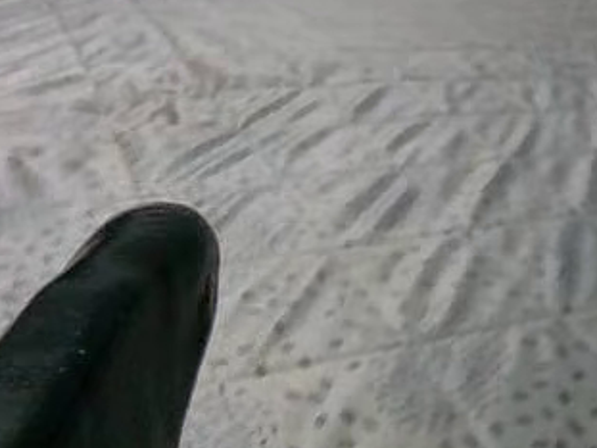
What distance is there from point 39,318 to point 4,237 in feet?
1.460

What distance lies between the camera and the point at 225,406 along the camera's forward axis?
1.203 ft

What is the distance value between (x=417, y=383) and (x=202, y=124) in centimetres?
34.7

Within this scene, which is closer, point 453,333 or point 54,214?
point 453,333

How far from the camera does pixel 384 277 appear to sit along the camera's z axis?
1.527ft

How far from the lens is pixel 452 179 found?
0.589m

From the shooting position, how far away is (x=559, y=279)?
1.542ft

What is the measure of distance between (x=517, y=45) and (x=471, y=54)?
0.085 meters

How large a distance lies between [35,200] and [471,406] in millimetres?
317

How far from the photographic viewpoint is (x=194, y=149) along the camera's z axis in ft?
2.023

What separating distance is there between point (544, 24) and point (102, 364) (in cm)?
105.6

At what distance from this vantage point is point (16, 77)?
73.3 centimetres

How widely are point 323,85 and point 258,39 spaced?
15.3cm

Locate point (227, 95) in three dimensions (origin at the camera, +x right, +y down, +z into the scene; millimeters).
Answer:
(-62, -117, 719)

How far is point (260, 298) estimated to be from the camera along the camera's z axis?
0.442 metres

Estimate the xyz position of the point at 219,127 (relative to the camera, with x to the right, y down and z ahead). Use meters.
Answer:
(-0.062, -0.079, 0.653)

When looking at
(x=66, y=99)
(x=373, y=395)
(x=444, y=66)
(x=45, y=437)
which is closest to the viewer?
(x=45, y=437)

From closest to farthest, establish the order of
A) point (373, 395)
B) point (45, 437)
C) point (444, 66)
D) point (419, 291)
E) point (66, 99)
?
point (45, 437) → point (373, 395) → point (419, 291) → point (66, 99) → point (444, 66)

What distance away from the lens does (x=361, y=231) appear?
511 mm

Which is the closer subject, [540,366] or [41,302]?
[41,302]

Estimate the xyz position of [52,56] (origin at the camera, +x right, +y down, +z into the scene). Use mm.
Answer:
(-231, -160, 784)

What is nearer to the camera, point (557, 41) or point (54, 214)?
point (54, 214)

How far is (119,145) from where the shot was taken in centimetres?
61.5
